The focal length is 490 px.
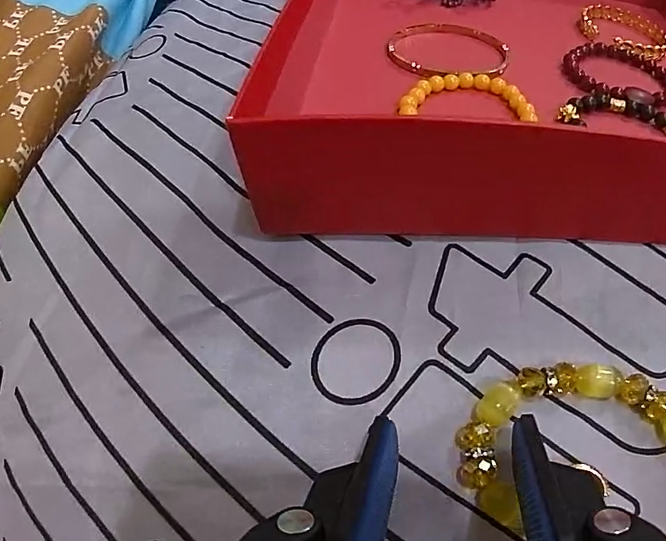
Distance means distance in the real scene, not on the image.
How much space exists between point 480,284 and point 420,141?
51mm

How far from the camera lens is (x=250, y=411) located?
0.133 metres

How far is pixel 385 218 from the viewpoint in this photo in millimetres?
153

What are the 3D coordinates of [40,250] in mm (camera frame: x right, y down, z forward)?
(-123, -10, 177)

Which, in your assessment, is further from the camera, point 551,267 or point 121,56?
point 121,56

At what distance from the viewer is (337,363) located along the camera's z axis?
0.138 metres

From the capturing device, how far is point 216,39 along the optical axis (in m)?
0.257

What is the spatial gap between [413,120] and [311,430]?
86 millimetres

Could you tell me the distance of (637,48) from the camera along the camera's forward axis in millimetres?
217

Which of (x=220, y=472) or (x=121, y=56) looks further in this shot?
(x=121, y=56)

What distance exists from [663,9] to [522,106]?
210 millimetres

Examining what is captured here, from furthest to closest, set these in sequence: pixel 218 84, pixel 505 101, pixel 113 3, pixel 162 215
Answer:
pixel 113 3 > pixel 218 84 > pixel 505 101 > pixel 162 215

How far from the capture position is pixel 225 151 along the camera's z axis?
19.5 cm

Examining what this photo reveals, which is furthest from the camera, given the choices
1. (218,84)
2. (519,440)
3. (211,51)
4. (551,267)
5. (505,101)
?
(211,51)

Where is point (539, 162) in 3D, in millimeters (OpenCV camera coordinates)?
(55, -31, 124)

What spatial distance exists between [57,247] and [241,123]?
106 mm

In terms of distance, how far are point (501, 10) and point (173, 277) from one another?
239 mm

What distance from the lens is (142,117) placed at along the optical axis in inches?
8.51

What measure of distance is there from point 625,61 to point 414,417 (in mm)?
229

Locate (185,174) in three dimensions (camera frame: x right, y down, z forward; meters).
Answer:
(-0.061, -0.038, 0.190)

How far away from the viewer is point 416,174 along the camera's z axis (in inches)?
5.30

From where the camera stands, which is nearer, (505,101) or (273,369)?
(273,369)

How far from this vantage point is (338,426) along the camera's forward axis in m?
0.128
